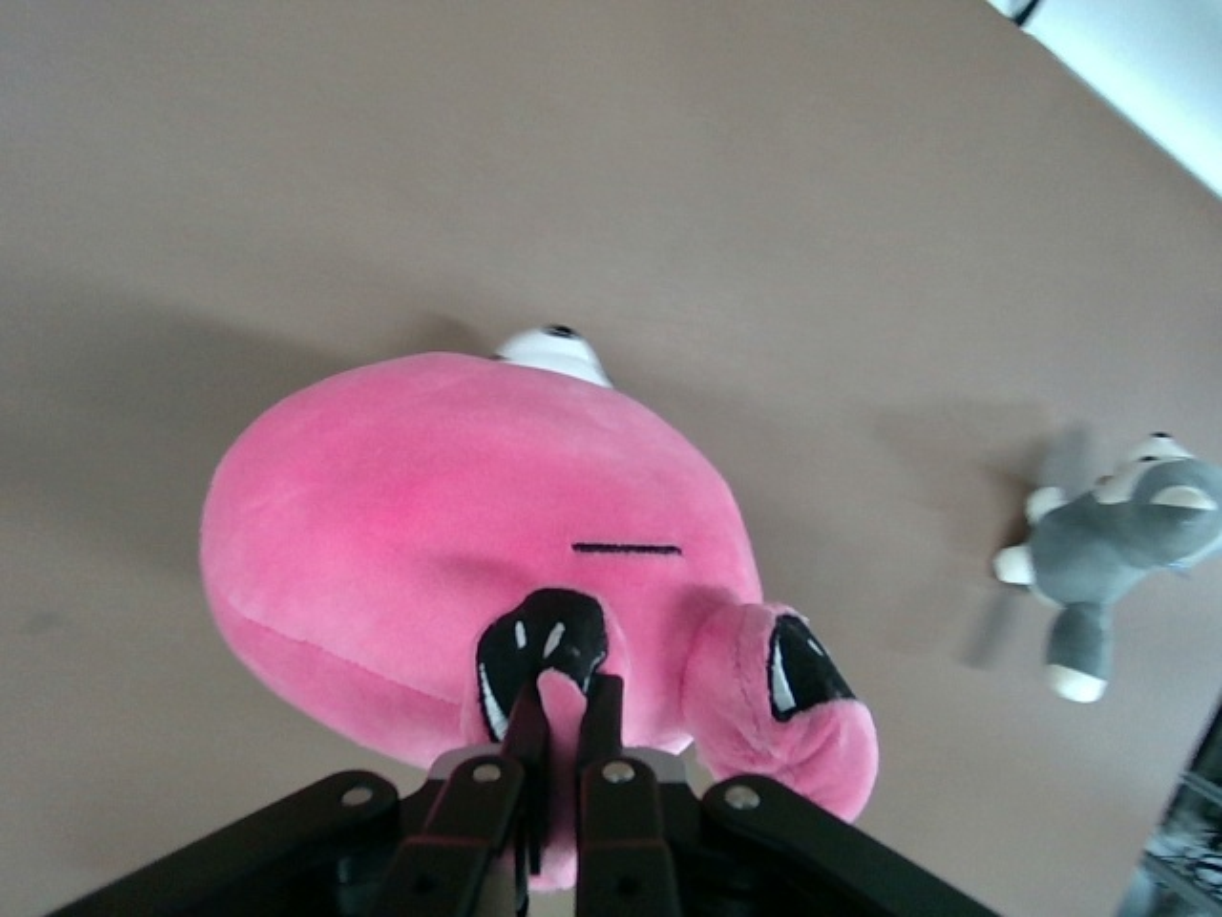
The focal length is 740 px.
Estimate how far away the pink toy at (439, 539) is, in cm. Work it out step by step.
Real size ≈ 15.4 cm
Edge pixels: (204, 510), (757, 579)
Size in the image = √((757 − 204)² + (579 − 510)²) = 557 px
Distance from the camera = focal length × real size ÷ size in the image = 740 × 15.4 ÷ 557 = 20.5 cm
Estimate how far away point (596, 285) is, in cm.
54.4
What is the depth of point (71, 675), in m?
0.472
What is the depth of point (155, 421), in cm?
45.8
